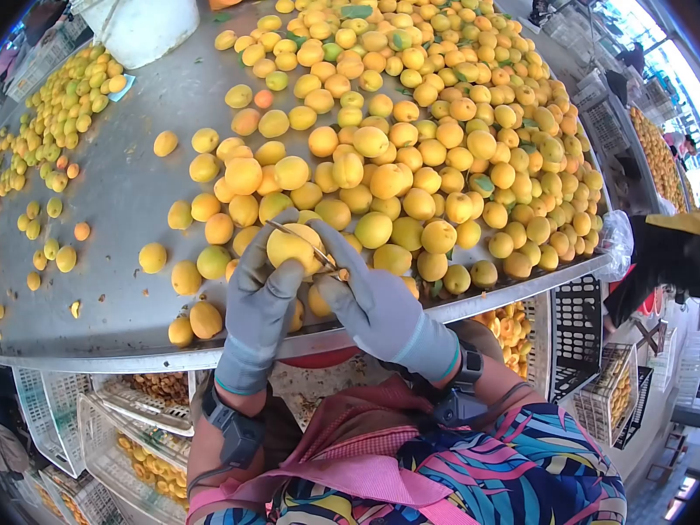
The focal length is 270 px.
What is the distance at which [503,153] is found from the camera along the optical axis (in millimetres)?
381

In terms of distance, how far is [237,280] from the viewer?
0.747 ft

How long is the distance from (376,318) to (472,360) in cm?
12.3

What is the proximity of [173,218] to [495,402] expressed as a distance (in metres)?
0.490

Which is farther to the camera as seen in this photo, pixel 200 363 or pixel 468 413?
pixel 200 363

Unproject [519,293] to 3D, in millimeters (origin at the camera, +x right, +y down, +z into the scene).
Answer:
(271, 48, 367)

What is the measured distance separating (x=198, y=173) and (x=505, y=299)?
0.501 metres

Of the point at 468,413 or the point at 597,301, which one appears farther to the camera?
the point at 597,301

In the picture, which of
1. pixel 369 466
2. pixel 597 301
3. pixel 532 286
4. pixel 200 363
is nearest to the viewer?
pixel 369 466

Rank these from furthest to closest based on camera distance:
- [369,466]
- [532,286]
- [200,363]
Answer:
[532,286] > [200,363] > [369,466]

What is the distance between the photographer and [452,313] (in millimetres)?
346

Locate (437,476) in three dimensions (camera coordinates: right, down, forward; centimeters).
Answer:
(8.4, 20.4, 18.7)

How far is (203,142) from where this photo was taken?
343 mm

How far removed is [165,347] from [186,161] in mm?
302

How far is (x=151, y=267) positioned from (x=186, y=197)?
12.5 cm

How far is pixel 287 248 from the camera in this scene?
0.215 m

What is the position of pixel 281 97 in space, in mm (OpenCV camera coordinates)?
(-127, -311, 424)

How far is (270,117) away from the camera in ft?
1.160

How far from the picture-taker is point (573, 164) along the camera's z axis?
0.404 m

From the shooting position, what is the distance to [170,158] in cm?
35.9

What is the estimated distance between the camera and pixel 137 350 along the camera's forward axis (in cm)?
32.0

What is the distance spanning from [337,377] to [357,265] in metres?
0.616
